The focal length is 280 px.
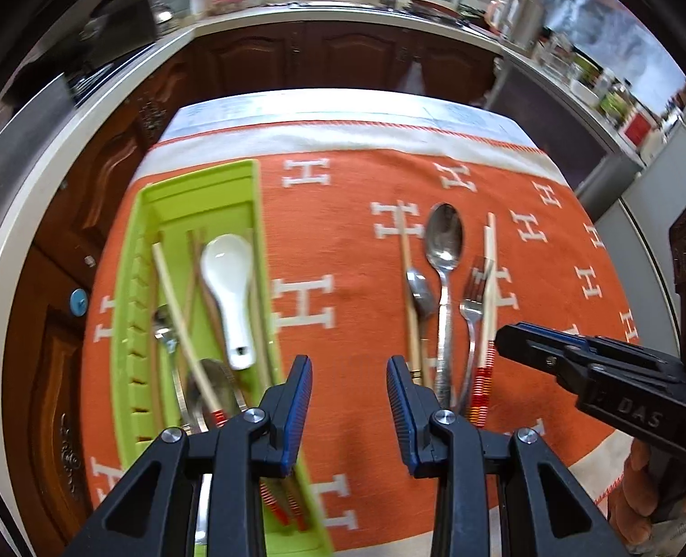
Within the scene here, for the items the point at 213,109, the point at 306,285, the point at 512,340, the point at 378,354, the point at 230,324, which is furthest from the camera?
the point at 213,109

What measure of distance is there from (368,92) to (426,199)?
0.914ft

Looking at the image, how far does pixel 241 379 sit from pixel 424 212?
0.223m

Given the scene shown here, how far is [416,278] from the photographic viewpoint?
0.217 m

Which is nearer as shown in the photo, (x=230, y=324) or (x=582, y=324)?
(x=230, y=324)

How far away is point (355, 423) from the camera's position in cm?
17.1

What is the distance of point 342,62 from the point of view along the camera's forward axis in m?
0.744

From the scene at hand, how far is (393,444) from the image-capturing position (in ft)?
0.543

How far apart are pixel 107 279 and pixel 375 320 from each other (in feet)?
0.853

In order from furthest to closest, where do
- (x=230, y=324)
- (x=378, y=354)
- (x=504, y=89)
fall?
1. (x=504, y=89)
2. (x=378, y=354)
3. (x=230, y=324)

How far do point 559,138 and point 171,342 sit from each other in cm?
100.6

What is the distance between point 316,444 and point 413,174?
28.1 centimetres

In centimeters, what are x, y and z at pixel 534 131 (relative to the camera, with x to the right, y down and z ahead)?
(63.6, -50.4, 67.1)

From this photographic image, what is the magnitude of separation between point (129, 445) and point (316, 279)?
188 millimetres

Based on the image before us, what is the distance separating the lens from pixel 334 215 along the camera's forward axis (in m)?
0.254

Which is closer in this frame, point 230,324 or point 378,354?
point 230,324

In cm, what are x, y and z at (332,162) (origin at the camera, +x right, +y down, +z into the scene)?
(-1.1, -12.9, 29.0)

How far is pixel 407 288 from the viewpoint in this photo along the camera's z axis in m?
0.217

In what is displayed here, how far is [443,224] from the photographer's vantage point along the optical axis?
237mm

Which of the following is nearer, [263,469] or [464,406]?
[263,469]

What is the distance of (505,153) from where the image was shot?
1.165 ft

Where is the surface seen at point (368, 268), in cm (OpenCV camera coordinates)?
(2.1, -0.8, 23.0)

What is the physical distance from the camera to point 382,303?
21.6 centimetres
